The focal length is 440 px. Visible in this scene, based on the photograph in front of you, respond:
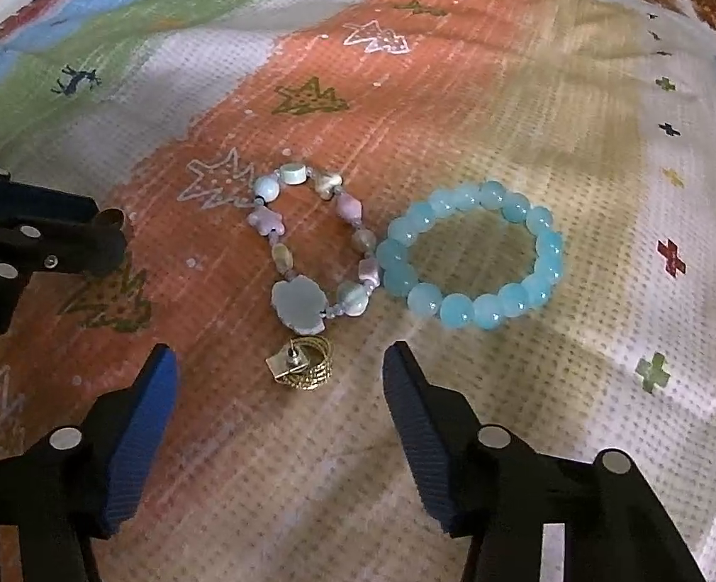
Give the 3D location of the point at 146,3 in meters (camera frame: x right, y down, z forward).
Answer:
(-0.160, -0.227, 0.258)

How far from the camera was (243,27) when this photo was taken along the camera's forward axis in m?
0.23

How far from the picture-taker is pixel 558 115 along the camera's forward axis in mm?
203

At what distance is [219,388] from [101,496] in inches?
2.77

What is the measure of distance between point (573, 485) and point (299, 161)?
6.17 inches

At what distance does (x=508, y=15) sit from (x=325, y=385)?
0.940 feet

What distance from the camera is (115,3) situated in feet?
0.86

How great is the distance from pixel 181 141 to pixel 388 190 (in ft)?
0.32

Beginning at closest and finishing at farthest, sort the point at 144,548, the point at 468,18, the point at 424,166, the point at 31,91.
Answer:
the point at 144,548 → the point at 424,166 → the point at 31,91 → the point at 468,18

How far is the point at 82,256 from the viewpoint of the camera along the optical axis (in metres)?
0.13

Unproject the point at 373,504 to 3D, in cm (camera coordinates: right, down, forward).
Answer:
(0.6, 6.2, 11.6)

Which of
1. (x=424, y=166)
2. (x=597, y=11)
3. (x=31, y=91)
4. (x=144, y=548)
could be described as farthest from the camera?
(x=597, y=11)

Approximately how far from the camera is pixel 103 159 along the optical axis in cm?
17.3

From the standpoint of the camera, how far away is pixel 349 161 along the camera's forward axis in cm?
17.9

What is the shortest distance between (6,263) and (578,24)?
15.05 inches

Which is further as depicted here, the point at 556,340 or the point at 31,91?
the point at 31,91

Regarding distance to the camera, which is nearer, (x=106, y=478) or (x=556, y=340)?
(x=106, y=478)

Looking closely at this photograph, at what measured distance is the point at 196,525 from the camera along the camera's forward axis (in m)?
0.11

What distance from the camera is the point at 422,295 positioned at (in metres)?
0.15

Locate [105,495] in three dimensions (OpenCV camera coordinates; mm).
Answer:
(-42, 37, 60)

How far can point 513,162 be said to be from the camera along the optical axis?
18.1 centimetres

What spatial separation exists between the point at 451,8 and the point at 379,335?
0.821ft

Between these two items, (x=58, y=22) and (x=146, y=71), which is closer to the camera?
(x=146, y=71)
